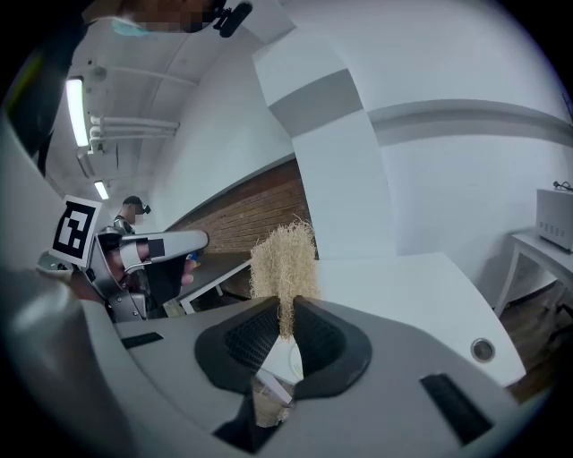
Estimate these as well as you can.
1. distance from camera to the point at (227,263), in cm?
approx. 114cm
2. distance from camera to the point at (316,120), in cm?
approx. 53cm
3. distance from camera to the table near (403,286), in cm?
approx. 35cm
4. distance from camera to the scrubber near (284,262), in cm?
approx. 11cm
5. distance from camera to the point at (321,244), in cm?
approx. 71cm
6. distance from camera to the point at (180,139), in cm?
approx. 130cm
